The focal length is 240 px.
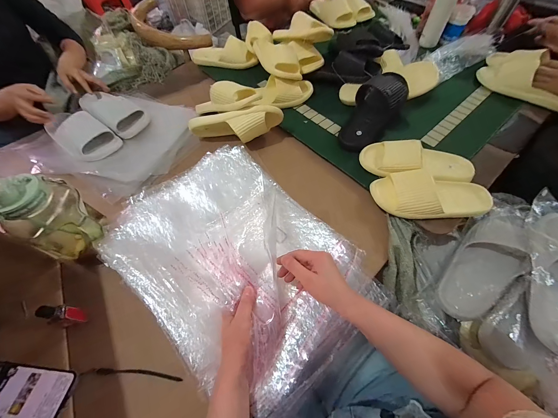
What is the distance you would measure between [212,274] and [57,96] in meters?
0.857

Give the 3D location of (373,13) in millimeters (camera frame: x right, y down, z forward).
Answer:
(401, -834, 1010)

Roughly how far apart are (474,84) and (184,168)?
94.2 centimetres

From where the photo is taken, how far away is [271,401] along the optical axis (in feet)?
1.201

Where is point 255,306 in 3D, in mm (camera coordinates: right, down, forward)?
(-38, 159, 384)

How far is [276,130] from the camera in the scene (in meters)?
0.685

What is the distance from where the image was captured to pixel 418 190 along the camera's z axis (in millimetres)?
492

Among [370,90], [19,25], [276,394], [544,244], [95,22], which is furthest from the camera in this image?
[95,22]

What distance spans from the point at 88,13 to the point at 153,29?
0.794 ft

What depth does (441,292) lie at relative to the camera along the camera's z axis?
470 millimetres

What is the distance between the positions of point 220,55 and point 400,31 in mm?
720

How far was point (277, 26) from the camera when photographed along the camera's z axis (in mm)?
1042

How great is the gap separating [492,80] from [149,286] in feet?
3.840

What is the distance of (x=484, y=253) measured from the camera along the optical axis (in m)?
0.483

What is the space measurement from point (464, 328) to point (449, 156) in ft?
1.233

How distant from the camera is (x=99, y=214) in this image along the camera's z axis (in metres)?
0.501

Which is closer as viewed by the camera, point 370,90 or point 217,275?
point 217,275

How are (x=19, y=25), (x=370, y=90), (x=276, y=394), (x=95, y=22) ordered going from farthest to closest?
(x=95, y=22) → (x=19, y=25) → (x=370, y=90) → (x=276, y=394)

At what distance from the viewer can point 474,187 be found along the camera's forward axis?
51.3 centimetres

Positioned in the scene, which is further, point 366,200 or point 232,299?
point 366,200

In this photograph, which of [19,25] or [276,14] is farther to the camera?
[276,14]

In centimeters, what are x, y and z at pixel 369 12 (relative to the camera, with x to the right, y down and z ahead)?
(38.4, -83.5, 100.4)

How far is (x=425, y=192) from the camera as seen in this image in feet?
1.588
